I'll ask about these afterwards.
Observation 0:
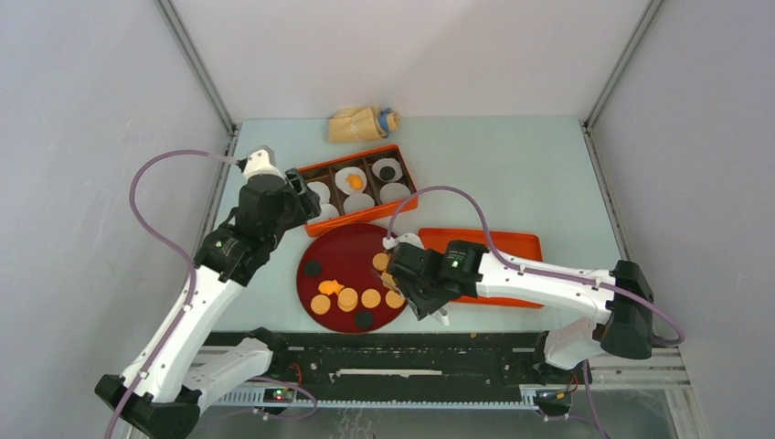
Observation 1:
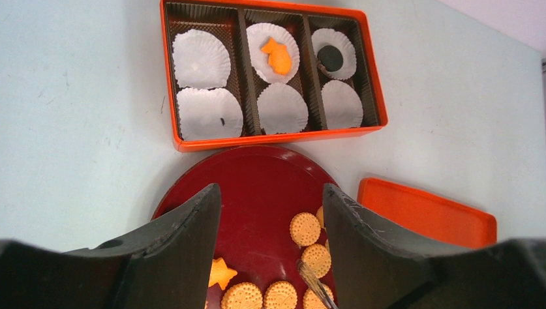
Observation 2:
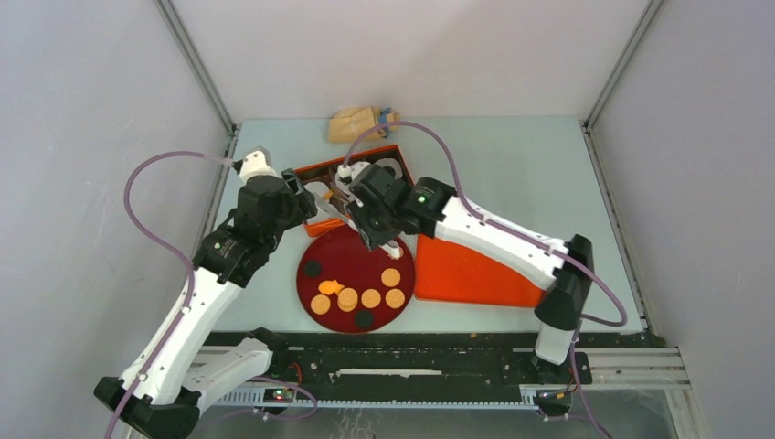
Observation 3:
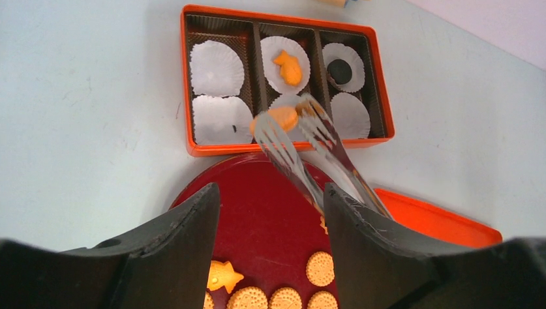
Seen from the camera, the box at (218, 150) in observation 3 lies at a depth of 36.0 cm.
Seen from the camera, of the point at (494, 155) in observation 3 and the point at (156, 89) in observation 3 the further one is the point at (494, 155) in observation 3.
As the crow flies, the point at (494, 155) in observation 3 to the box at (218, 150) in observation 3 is 60.9 cm.
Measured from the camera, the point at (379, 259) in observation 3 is 7.0 cm away.
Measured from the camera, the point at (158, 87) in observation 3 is 39.7 cm away.
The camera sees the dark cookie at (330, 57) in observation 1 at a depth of 47.6 cm.
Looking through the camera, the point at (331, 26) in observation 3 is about 46.3 cm away.
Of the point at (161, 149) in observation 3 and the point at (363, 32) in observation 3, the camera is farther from the point at (363, 32) in observation 3.
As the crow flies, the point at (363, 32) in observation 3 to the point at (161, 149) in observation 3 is 38.5 cm.
